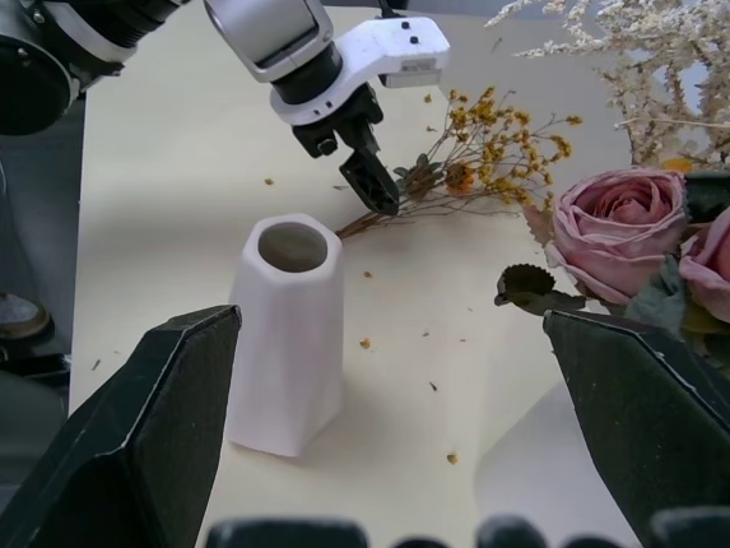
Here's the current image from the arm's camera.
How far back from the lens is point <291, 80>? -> 30.6 cm
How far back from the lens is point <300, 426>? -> 27.0 cm
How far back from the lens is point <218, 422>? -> 8.9 cm
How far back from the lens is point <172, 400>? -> 6.7 cm
